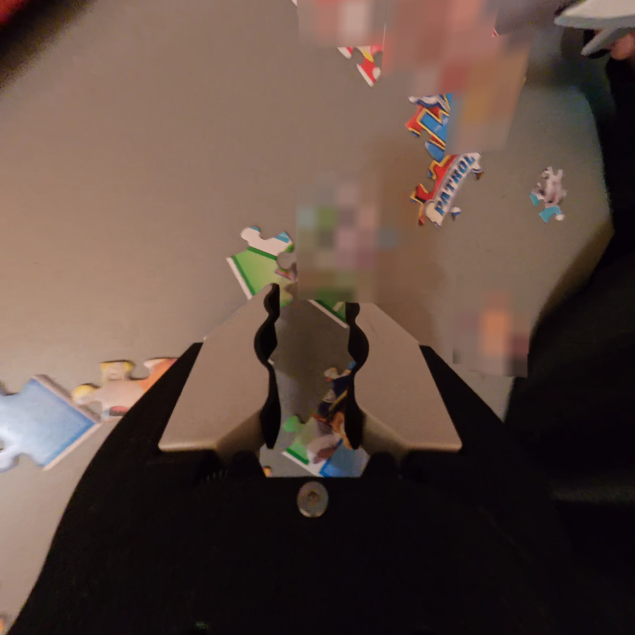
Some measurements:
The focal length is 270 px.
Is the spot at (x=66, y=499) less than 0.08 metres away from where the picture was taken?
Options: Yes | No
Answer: No
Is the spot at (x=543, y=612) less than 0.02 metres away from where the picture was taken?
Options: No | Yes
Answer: No
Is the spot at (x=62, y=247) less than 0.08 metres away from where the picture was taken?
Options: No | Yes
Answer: No
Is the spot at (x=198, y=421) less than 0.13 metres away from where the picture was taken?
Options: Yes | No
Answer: Yes
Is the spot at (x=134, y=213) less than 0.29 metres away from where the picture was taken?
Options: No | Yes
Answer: Yes
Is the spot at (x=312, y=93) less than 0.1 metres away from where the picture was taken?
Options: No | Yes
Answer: No
